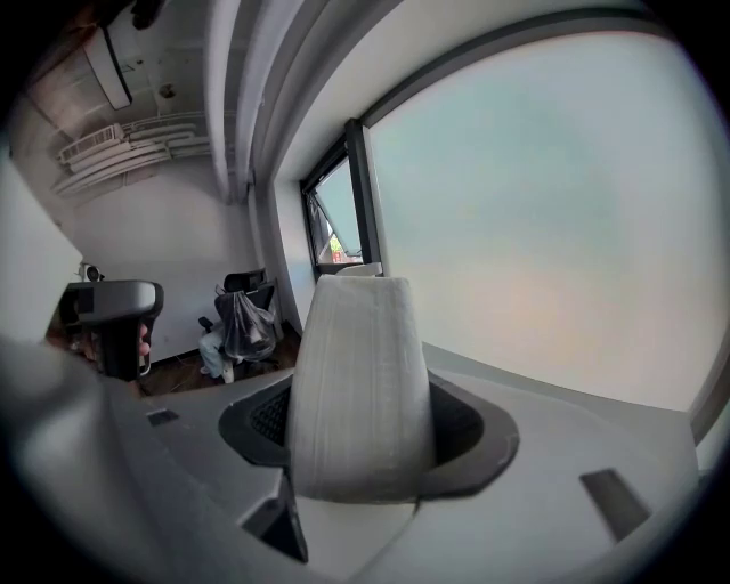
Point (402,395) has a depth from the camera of 6.7 cm.
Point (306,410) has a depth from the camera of 6.3 cm.
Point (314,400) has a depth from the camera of 6.6 cm.
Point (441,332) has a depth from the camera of 80.1 cm.
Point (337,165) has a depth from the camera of 101.7 cm.
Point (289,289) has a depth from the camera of 171.5 cm.
